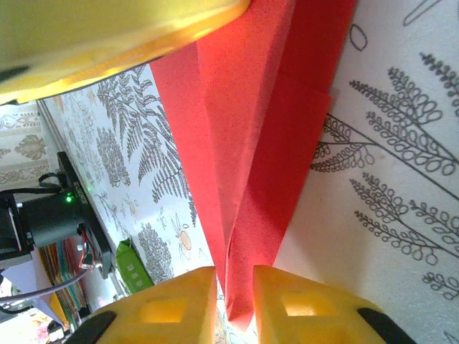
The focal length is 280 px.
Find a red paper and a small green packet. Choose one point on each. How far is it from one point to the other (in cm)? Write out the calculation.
Red paper: pixel (242, 92), depth ≈ 7.4 cm
Small green packet: pixel (136, 279), depth ≈ 22.0 cm
Gap in the image plane ≈ 13.1 cm
Depth gap = 22.0 - 7.4 = 14.6 cm
Total distance = √(gap in the image plane² + depth gap²) = √(13.1² + 14.6²) = 19.6 cm
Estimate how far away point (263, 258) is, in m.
0.092
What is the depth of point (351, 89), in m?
0.061
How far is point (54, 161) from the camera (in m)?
0.528
